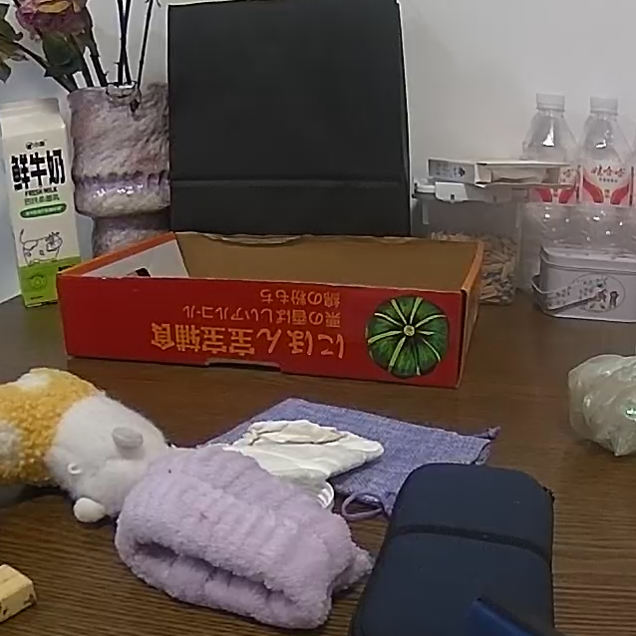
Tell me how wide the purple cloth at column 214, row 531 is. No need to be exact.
0.06 metres

